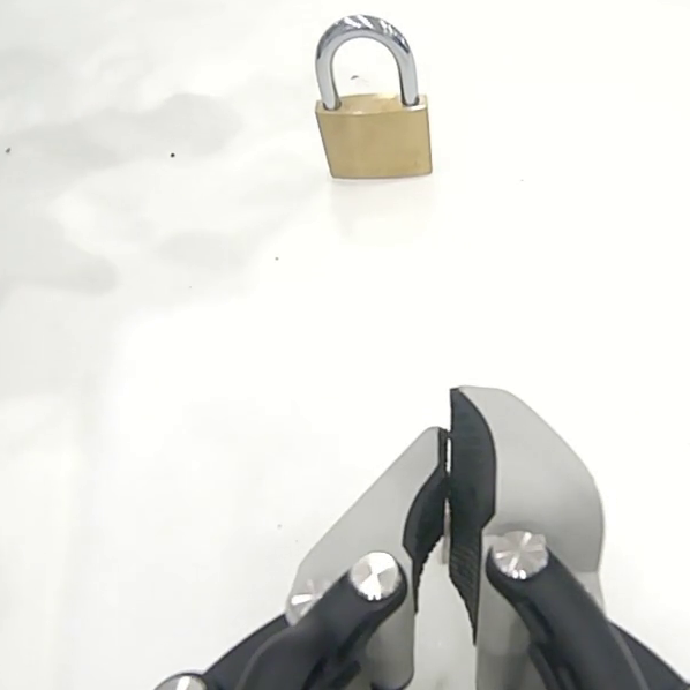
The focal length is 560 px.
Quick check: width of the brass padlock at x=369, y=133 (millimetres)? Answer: Roughly 39 mm.
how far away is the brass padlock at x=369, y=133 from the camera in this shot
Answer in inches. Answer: That's 8.8 in.
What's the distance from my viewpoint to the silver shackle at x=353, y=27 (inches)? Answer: Roughly 7.4 in.
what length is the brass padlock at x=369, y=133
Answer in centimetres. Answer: Best guess, 6.1 cm.
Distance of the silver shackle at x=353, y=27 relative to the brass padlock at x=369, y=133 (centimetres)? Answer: roughly 4.0 cm
